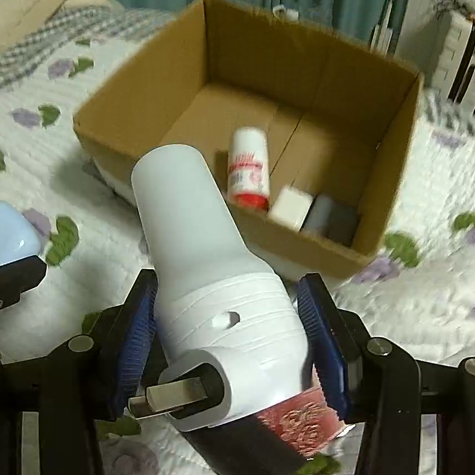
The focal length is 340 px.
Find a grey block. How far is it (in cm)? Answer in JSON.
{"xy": [334, 220], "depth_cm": 26.3}
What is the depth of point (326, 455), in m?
0.159
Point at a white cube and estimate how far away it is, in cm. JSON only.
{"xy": [291, 206], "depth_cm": 25.7}
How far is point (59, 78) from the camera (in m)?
0.409
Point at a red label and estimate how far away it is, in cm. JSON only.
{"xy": [307, 424], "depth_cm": 17.4}
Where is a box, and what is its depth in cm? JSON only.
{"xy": [331, 256], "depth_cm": 19.0}
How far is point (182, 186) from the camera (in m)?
0.124
